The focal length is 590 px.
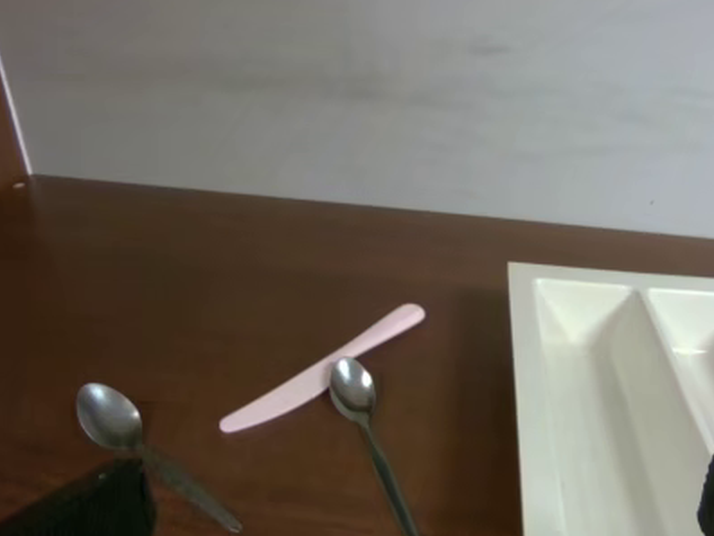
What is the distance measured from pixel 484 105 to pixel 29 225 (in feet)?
1.495

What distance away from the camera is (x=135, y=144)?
2.234 ft

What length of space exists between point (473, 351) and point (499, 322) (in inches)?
1.72

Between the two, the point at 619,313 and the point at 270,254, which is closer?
the point at 619,313

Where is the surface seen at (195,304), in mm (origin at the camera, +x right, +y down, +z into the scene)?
(-123, 29, 471)

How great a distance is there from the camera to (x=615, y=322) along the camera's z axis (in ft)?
1.297

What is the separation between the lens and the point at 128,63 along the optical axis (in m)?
0.642

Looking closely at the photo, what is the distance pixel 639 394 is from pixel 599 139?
294 millimetres

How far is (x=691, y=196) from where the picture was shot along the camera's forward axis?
546 millimetres

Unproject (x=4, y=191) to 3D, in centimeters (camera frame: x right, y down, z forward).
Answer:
(-38.0, -8.3, 68.9)

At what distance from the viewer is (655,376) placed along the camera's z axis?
336mm

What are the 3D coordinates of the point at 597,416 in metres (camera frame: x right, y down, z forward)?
(0.150, 0.093, 0.346)

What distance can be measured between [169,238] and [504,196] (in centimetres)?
33.2

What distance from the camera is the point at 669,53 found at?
19.63 inches

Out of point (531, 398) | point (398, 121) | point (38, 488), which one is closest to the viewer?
point (531, 398)

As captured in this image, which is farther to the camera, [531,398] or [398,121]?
[398,121]

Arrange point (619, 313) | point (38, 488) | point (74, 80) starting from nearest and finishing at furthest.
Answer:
point (38, 488) → point (619, 313) → point (74, 80)

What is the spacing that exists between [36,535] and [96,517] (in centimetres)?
1.2

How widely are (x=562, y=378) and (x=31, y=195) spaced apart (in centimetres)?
59.0

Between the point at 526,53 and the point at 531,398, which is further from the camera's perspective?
the point at 526,53

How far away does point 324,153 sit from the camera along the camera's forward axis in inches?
24.69

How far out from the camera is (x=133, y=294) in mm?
487

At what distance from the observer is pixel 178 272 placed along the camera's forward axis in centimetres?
51.5
